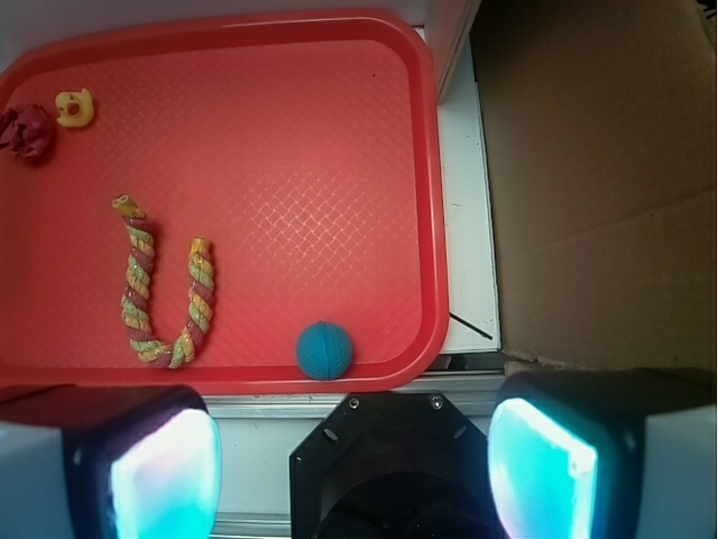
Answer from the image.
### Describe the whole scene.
A red tray with a textured surface holds a small yellow duck, a crumpled dark red object, a blue ball and a twisted, striped U-shaped item. Brown cardboard stands to the right of the tray. Black gripper parts with bright, glowing pads are visible along the bottom edge.

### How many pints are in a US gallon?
Eight pints

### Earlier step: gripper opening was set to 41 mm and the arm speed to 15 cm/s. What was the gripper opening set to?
The gripper opening was set to 41 mm.

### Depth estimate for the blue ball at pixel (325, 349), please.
Roughly 0.266 meters

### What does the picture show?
A robot gripper's view looking down at a red tray holding a few small objects, including a toy duck, a blue ball and a twisted multicoloured piece.

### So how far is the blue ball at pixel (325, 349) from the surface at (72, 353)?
Roughly 0.215 meters

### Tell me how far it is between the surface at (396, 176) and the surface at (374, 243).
Roughly 0.057 meters

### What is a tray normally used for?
Holding or carrying items

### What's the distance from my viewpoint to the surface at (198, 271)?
Roughly 0.286 meters

